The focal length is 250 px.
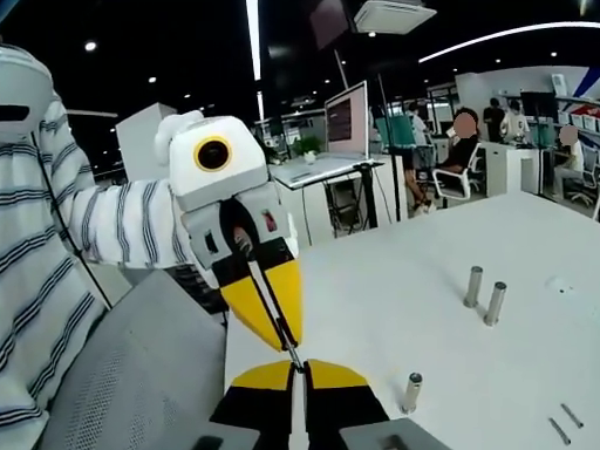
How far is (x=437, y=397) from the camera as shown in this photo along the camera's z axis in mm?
195

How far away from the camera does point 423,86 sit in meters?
1.666

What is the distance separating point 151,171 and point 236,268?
14.684 ft

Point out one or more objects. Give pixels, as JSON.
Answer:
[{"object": "grey mesh chair", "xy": [131, 388]}, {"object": "cotter pin", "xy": [293, 355]}]

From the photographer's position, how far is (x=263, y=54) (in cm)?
335.3

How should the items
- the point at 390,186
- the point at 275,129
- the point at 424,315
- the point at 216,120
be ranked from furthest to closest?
1. the point at 275,129
2. the point at 390,186
3. the point at 424,315
4. the point at 216,120

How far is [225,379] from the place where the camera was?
0.286 meters

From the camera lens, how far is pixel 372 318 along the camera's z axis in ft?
1.156

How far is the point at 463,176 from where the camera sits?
1.900 metres

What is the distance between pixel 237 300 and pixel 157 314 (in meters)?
0.248

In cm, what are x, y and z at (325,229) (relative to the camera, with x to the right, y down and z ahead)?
(19.7, 3.1, 193.8)

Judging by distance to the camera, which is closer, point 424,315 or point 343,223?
point 424,315

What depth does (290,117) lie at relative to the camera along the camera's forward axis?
16.412 ft

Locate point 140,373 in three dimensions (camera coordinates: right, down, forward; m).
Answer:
(-0.190, 0.172, 0.211)

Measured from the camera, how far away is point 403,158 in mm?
2226

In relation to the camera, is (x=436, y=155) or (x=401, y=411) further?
(x=436, y=155)

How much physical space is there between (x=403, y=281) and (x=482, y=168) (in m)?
3.589

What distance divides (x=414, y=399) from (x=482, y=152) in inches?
150.89
